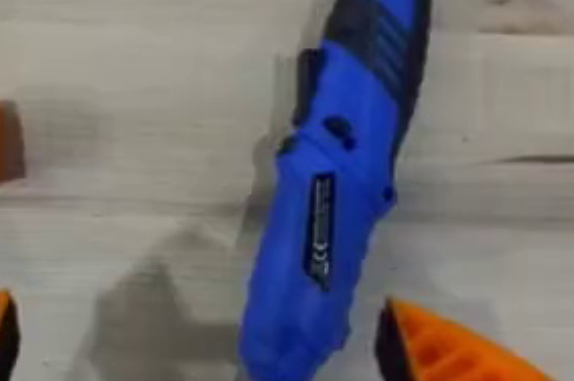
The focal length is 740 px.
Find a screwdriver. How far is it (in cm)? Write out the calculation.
Location: (362, 71)
Opposite edges: (278, 173), (393, 198)
Span in the image = √((393 − 278)² + (198 − 173)²) = 118 px
True span ≈ 5.3 cm
Distance = focal length × true span ÷ span in the image = 740 × 5.3 ÷ 118 = 33.2 cm
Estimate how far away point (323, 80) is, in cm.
32.2
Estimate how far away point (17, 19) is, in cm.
36.0
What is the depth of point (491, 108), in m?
0.352
